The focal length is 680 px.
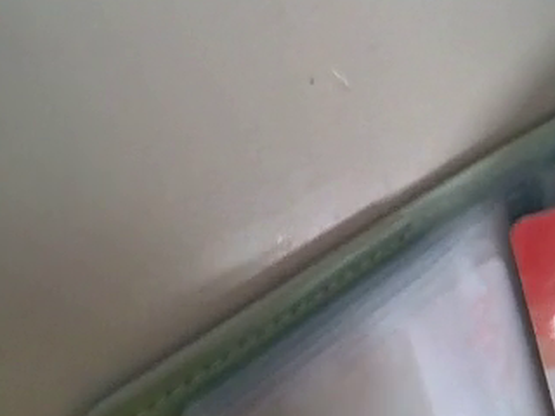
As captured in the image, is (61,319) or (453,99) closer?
(61,319)

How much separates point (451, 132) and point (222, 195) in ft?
0.14

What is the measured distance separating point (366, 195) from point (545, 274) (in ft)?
0.11

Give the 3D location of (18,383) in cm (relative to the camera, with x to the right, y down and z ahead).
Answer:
(-3.3, 2.2, 8.7)

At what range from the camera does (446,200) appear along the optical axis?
0.11 metres

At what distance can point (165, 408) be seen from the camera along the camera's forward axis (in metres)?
0.10

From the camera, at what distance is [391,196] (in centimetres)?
10.9

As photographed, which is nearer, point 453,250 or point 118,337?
point 118,337

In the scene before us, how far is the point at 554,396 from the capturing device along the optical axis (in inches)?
4.56

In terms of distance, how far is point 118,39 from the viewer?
86 millimetres

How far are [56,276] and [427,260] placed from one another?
0.06m

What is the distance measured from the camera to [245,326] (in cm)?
10.0

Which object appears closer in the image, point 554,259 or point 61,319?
point 61,319

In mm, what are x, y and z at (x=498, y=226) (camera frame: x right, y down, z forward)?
(39, 3, 119)

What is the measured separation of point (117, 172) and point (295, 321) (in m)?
0.04

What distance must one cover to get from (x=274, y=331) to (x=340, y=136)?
31 mm

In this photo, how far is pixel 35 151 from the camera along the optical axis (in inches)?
3.28

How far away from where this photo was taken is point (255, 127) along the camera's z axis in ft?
0.32

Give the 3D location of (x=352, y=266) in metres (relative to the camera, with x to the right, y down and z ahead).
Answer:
(0.012, 0.009, 0.107)

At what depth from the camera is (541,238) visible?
0.359ft
